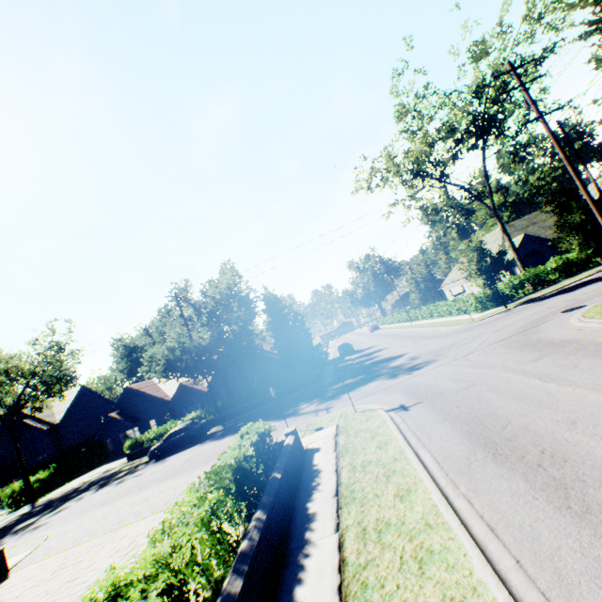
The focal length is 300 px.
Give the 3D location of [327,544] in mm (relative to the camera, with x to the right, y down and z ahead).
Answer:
(505, 4585, 5676)

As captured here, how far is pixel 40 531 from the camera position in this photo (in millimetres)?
16516

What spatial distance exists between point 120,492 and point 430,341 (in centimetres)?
2281

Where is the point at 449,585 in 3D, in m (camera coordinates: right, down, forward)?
(1.93, 3.71, 3.92)

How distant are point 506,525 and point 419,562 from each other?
4.78 ft

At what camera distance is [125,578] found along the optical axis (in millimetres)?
3980

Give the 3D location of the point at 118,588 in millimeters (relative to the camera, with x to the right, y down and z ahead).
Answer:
(-2423, 3826, 4008)

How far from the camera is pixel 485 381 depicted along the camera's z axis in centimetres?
1059

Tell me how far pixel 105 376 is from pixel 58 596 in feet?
245

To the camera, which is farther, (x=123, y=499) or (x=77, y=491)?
(x=77, y=491)

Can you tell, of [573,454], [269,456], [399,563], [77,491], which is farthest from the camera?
[77,491]

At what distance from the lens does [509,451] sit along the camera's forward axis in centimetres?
628

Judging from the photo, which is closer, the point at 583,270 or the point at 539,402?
the point at 539,402

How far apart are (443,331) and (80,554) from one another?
25997 mm

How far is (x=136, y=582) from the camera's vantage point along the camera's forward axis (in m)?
4.19

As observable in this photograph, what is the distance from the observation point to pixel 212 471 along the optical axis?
702 centimetres

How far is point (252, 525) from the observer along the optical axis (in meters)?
5.94

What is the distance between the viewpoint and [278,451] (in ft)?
34.6

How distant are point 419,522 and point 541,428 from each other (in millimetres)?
3623

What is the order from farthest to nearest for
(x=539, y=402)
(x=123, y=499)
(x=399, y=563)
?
(x=123, y=499), (x=539, y=402), (x=399, y=563)

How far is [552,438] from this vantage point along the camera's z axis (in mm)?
6070

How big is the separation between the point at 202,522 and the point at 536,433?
6991mm

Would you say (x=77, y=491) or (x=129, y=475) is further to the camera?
(x=77, y=491)
